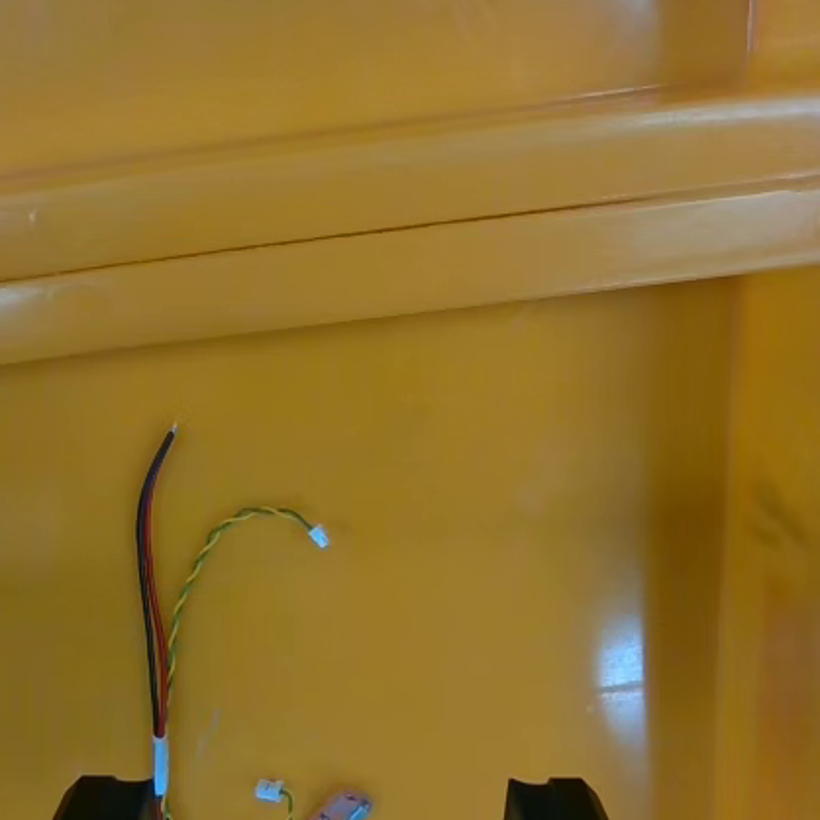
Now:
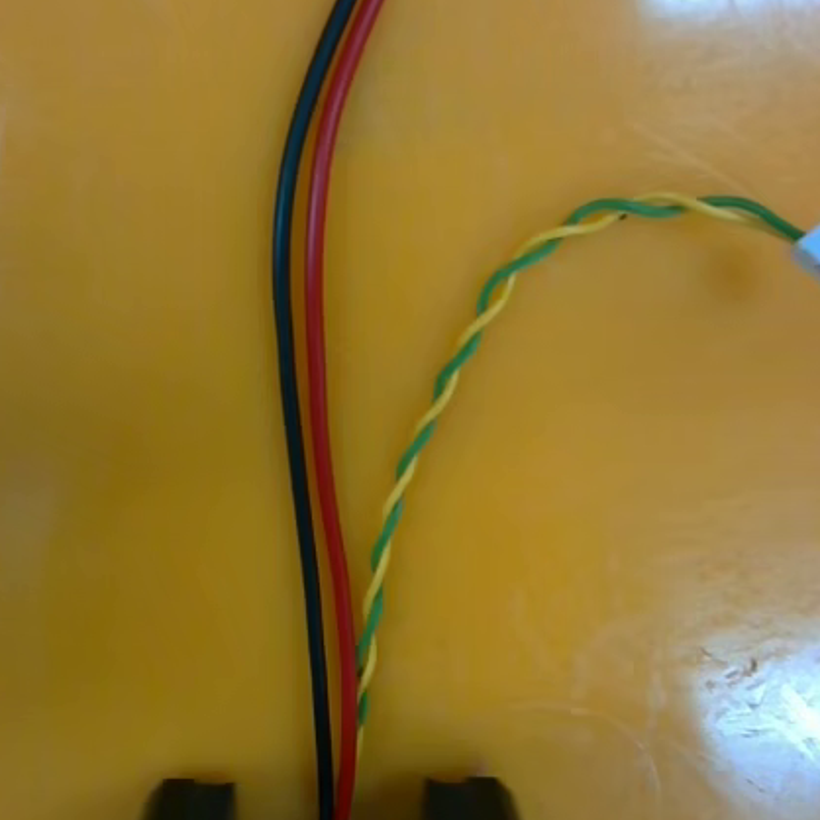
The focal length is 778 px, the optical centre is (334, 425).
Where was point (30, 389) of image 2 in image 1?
[41, 562]
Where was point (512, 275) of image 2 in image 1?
[218, 532]
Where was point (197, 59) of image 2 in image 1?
[102, 458]
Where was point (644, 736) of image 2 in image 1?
[284, 698]
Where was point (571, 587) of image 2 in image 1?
[250, 640]
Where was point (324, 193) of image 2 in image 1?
[148, 504]
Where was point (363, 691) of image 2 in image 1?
[170, 676]
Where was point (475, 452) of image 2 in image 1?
[209, 590]
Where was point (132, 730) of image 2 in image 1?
[79, 687]
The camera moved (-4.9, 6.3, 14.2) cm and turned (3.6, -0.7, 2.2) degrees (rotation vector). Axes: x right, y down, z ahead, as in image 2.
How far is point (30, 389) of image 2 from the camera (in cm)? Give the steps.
Same point in image 1: (41, 562)
Lens distortion: small
Corrected for the turn = (41, 562) rotated by (-3.6, 0.7, -2.2) degrees = (54, 623)
Parallax in y = 623 - 389 = 234 px
Pixels from centre = 623 - 425 = 198 px
Depth = (focal length * move down - pixels from centre * move ahead) / parallax = (778 * 6.3 - 198 * 14.2) / 234 = (4901.4 - 2811.6) / 234 = 2089.8 / 234 = 8.9 cm
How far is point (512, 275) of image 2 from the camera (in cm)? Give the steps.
Same point in image 1: (218, 532)
Lens distortion: small
Corrected for the turn = (218, 532) rotated by (-3.6, 0.7, -2.2) degrees = (232, 586)
Parallax in y = 586 - 275 = 311 px
Pixels from centre = 586 - 425 = 161 px
Depth = (focal length * move down - pixels from centre * move ahead) / parallax = (778 * 6.3 - 161 * 14.2) / 311 = (4901.4 - 2286.2) / 311 = 2615.2 / 311 = 8.4 cm
